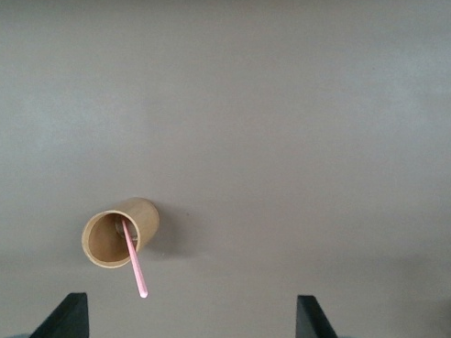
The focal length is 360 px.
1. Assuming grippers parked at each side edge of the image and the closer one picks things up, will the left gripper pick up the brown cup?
Yes.
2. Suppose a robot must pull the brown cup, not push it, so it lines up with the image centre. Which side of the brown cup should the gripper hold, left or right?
Right.
